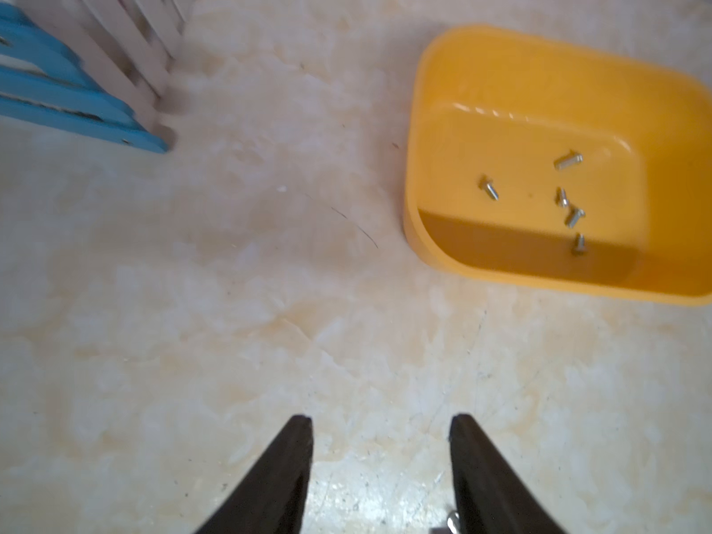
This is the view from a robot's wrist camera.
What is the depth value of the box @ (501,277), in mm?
174
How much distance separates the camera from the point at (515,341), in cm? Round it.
24
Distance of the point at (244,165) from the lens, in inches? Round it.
9
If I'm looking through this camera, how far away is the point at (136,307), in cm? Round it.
22
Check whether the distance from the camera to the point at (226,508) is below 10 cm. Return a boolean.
true
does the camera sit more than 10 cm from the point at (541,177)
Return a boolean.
true
